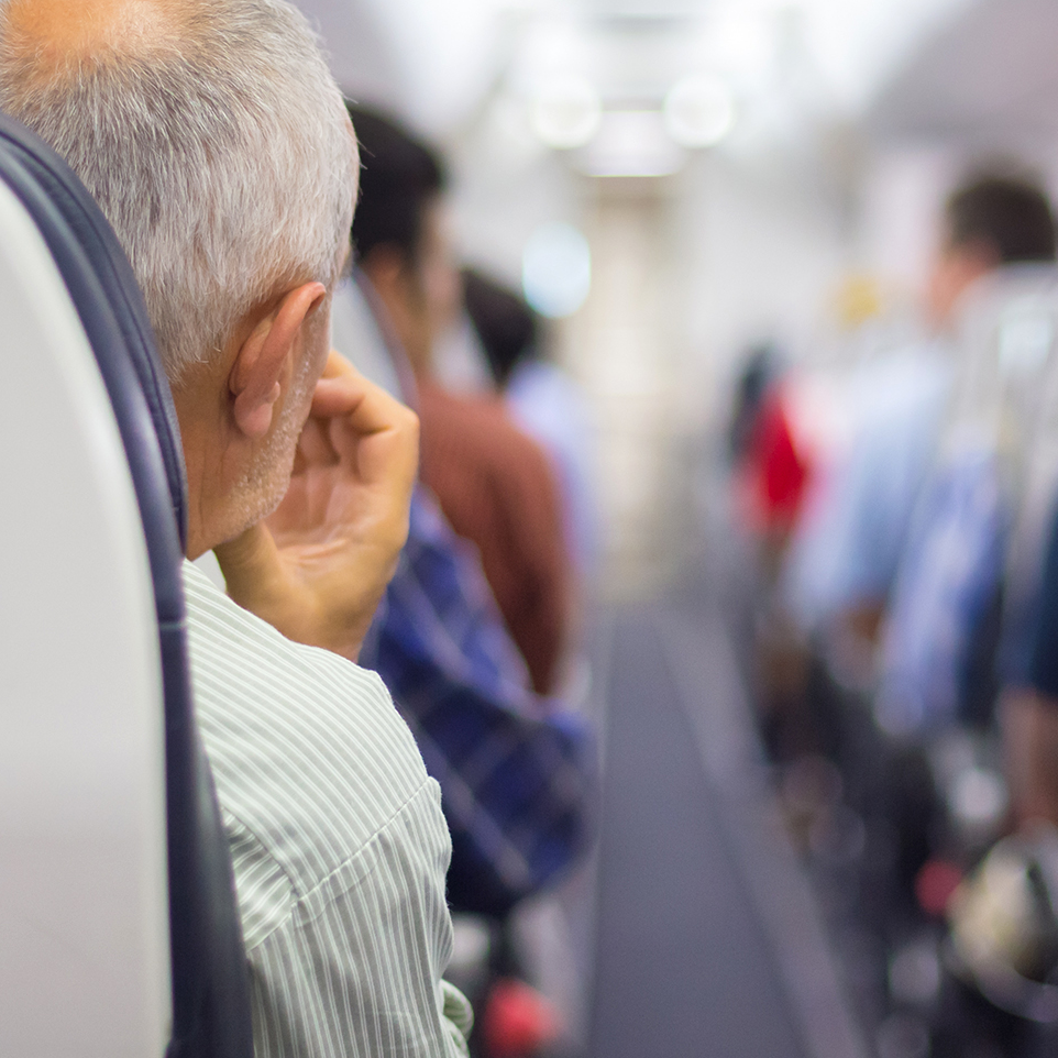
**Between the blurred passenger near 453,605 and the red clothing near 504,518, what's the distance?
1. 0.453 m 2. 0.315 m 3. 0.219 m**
1

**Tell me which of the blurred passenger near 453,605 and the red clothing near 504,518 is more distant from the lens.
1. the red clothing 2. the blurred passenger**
1

